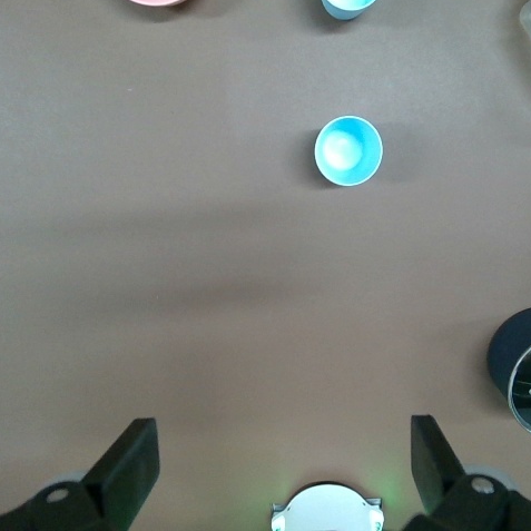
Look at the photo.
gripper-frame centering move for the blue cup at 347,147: 2.3 in right / 6.5 in up
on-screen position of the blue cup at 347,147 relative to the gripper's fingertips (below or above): above
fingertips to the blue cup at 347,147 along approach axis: 16.1 in
